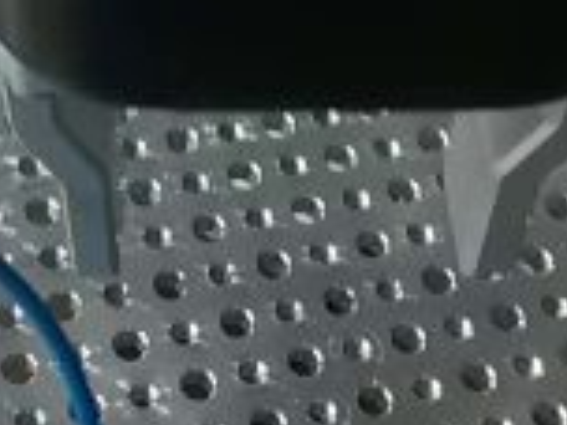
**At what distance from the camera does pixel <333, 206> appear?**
31.1 centimetres.

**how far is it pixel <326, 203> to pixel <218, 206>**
3.0 centimetres.

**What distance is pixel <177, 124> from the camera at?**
31.5 centimetres.

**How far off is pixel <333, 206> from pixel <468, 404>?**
6.3 centimetres.

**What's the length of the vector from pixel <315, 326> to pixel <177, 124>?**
6.9 centimetres.

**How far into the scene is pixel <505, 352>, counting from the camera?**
29.8 centimetres.

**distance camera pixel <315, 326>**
29.3 centimetres.

